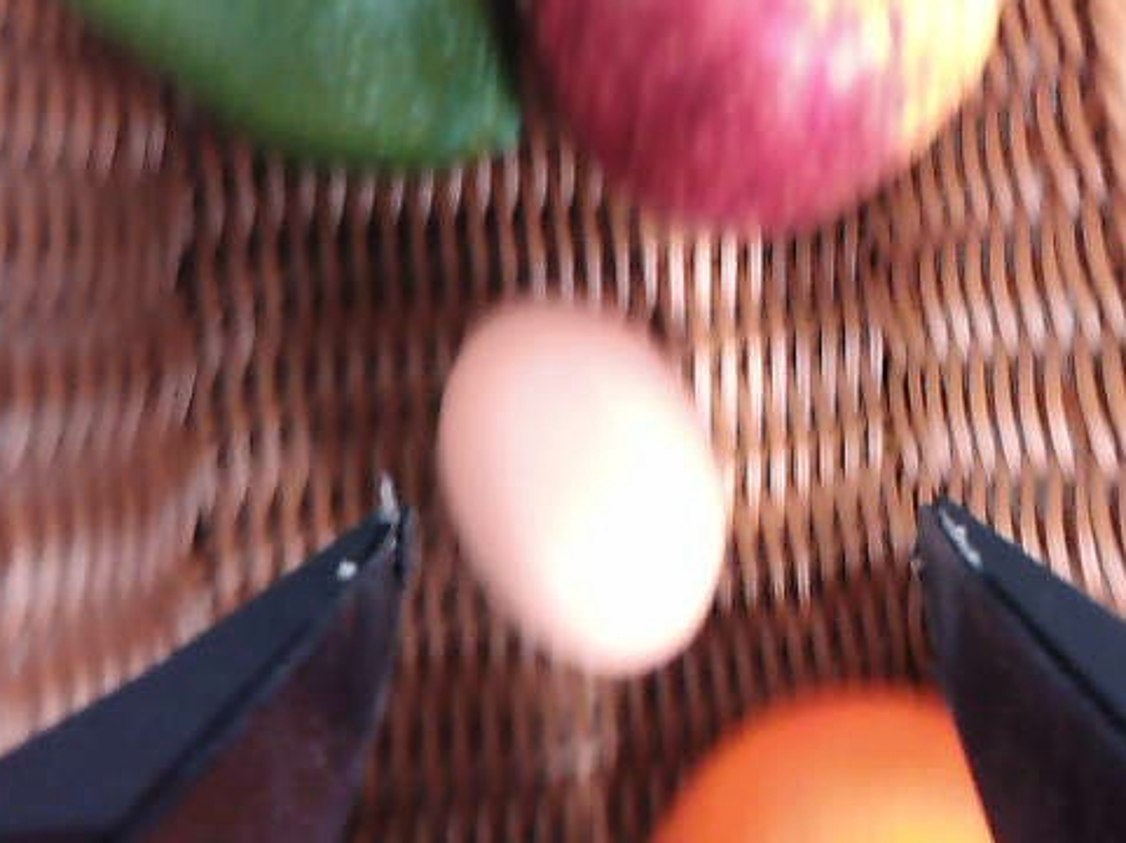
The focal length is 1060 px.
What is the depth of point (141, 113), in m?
0.184
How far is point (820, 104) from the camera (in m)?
0.143
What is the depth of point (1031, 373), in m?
0.186
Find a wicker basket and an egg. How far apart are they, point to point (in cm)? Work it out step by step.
Wicker basket: pixel (181, 340), depth ≈ 18.4 cm
Egg: pixel (581, 485), depth ≈ 15.8 cm
Offset in the image plane ≈ 7.4 cm
Depth offset = 18.4 - 15.8 = 2.6 cm
Distance = √(offset in the image plane² + depth offset²) = √(7.4² + 2.6²) = 7.8 cm
